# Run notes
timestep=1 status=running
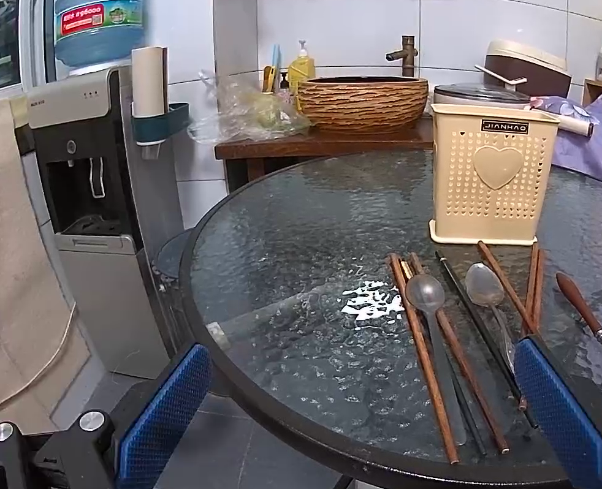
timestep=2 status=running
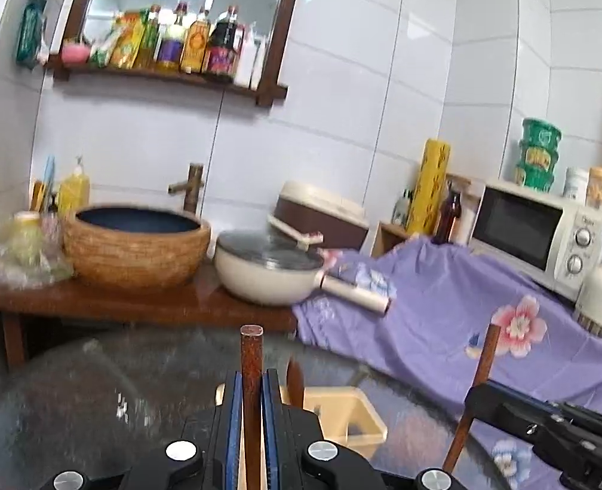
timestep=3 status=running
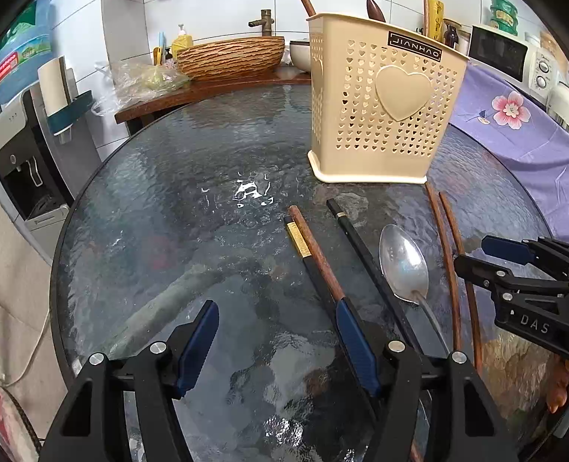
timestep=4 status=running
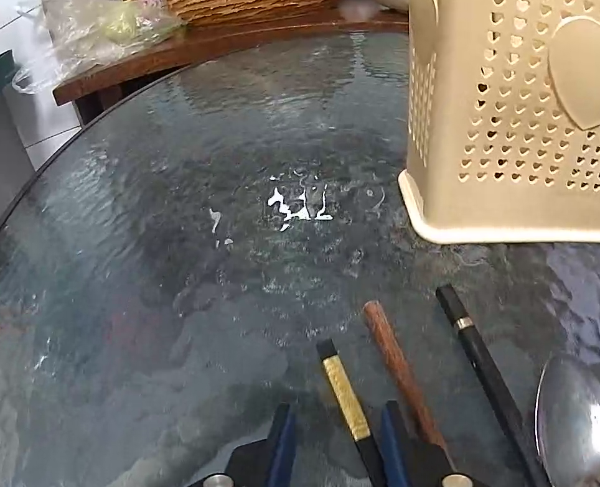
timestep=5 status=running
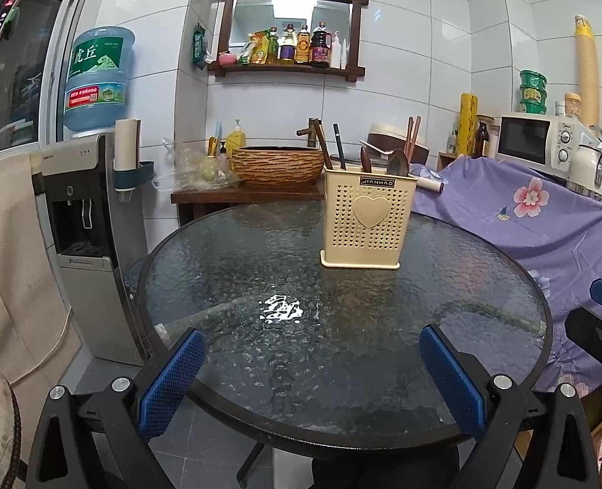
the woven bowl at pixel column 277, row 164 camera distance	920 millimeters
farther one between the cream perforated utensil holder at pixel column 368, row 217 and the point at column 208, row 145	the point at column 208, row 145
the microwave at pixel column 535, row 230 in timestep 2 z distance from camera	908 millimeters
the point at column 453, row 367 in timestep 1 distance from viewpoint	253 millimeters
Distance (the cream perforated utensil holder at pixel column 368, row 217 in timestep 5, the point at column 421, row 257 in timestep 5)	175 millimeters
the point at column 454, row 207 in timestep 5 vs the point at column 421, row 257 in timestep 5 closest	the point at column 421, row 257 in timestep 5
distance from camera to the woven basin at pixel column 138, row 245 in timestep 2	719 millimeters
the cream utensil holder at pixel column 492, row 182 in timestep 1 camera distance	371 millimeters
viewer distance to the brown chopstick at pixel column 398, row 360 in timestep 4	132 millimeters
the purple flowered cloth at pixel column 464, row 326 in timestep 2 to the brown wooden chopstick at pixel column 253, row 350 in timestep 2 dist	944 millimeters
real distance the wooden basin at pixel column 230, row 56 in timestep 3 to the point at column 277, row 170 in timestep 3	561 millimeters
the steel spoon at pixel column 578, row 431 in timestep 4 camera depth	93 millimeters
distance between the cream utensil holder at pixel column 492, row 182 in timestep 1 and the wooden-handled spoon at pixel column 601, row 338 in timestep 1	207 millimeters
